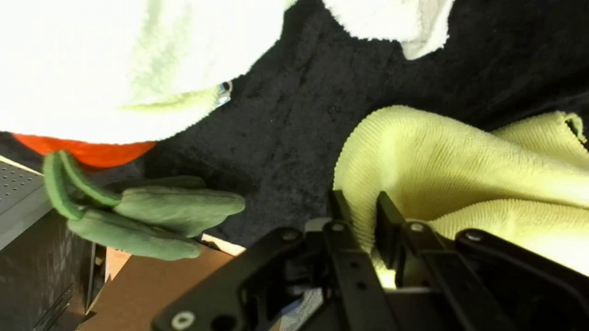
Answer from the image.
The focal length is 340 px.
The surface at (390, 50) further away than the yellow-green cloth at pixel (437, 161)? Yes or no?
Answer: yes
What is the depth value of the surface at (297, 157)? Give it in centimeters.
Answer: 24.0
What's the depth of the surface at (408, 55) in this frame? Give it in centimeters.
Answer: 17.2
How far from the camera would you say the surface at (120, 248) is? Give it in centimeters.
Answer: 20.7
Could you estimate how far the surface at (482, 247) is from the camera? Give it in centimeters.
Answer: 11.4
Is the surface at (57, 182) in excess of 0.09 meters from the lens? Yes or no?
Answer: yes
